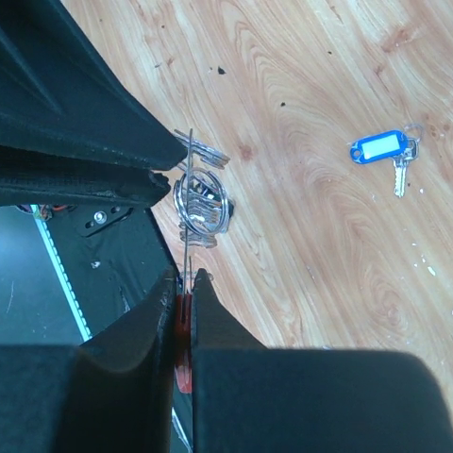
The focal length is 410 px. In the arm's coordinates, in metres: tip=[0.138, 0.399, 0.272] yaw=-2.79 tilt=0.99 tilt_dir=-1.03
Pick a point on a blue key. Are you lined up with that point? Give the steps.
Blue key: at (385, 145)
Going straight down, the gripper lands at: (273, 268)
Error right in the image ≈ 0.103 m
Error up in the image ≈ 0.108 m
Image right, in the arm's axes = (cos(yaw), sin(yaw)) = (cos(-2.79), sin(-2.79)) = (-0.939, -0.344)
Image up, in the arm's axes = (-sin(yaw), cos(yaw)) = (0.344, -0.939)
Move = error right · image right + error up · image up = 0.103 · (-0.939, -0.344) + 0.108 · (0.344, -0.939) = (-0.060, -0.137) m
New position = tip + move = (0.138, 0.399) + (-0.060, -0.137) = (0.078, 0.262) m
Distance to move = √((-0.060)² + (-0.137)²) = 0.150 m
Lined up (within 0.02 m)? 0.150 ≥ 0.02, so no
